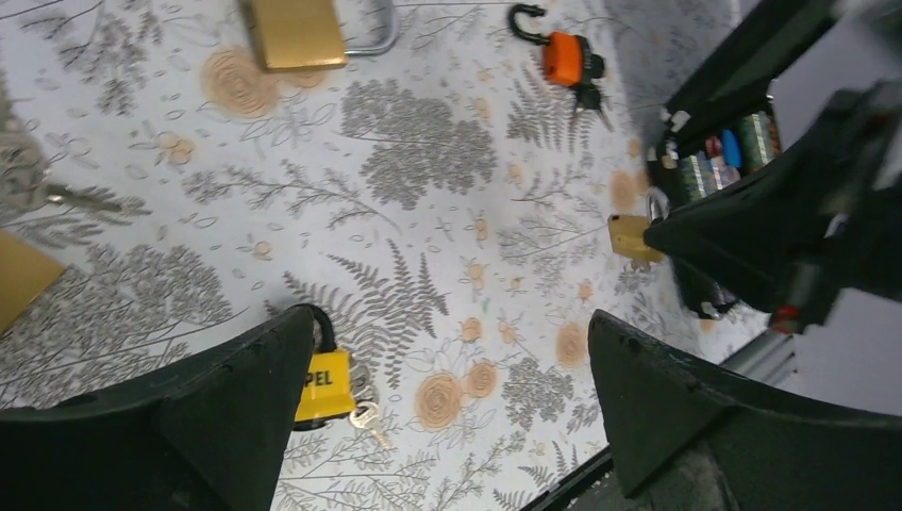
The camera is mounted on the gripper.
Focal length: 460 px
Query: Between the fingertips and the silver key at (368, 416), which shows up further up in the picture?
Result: the fingertips
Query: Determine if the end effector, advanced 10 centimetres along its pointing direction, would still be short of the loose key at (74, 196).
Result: no
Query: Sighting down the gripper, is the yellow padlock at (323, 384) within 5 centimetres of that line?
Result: no
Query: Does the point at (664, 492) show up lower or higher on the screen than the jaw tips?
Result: lower
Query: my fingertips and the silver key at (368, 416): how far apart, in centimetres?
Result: 17.2 centimetres
